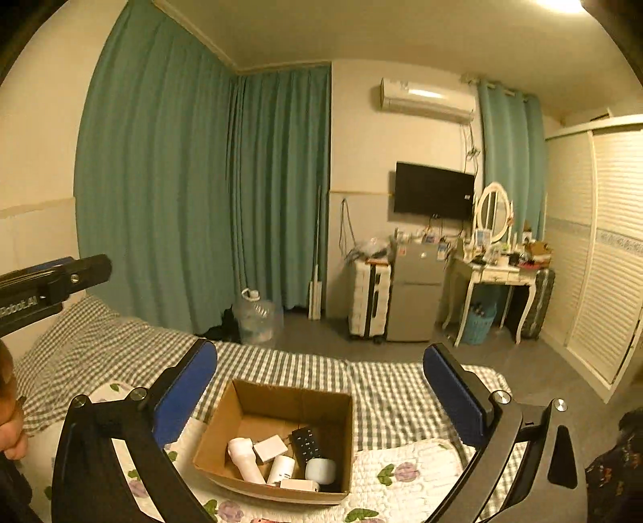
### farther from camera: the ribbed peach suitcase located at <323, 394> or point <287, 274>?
Ribbed peach suitcase not visible

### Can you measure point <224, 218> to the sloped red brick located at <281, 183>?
Not in view

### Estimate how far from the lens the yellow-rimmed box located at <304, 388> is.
Not found

### Locate the open cardboard box and estimate the distance from the camera (cm).
<257, 406>, 41.0 cm

### Distance from the white charger located at <270, 449> to point <312, 307>?
Roughly 197.1 cm

### From this vantage point, how far off is point <302, 467>?
Roughly 31.6 cm

### is there a white bottle here
True or false?
True

